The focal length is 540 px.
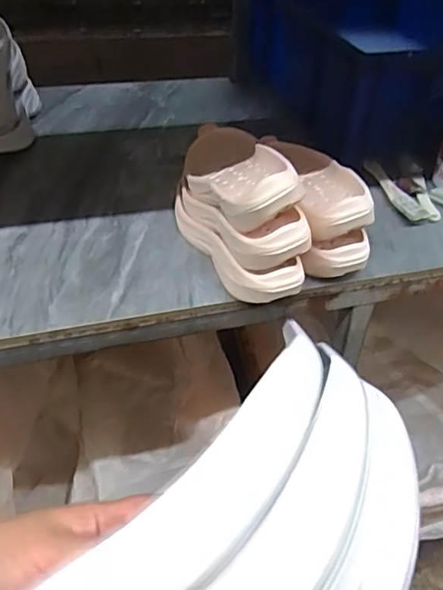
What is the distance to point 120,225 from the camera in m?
0.68

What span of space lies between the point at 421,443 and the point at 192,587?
3.874ft

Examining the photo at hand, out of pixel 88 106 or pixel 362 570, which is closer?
pixel 362 570

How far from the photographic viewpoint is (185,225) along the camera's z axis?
25.60 inches

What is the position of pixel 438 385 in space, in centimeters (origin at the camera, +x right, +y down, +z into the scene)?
(50.6, 21.0, 123.9)

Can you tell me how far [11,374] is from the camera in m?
1.21

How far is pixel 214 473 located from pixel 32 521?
0.12 metres

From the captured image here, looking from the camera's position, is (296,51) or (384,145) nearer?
(384,145)

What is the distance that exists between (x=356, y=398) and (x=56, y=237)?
499mm

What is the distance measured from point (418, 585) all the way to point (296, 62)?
1.16 m

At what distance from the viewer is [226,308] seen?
1.924ft

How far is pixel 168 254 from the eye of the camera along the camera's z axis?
0.65m

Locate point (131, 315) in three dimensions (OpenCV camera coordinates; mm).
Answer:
(-93, 21, 562)

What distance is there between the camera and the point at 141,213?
0.71 m

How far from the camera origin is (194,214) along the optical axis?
0.64 meters

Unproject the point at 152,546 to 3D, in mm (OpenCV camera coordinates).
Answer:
(-28, 102, 221)

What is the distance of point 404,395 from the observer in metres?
1.30

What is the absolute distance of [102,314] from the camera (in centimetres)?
56.0

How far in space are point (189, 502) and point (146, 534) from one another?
0.072ft

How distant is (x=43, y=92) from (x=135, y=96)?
6.62 inches

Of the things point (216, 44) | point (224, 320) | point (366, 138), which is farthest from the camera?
point (216, 44)

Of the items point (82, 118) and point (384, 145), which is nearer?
point (384, 145)

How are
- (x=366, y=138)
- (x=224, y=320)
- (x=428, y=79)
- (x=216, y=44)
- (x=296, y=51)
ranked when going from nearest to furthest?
(x=224, y=320), (x=428, y=79), (x=366, y=138), (x=296, y=51), (x=216, y=44)
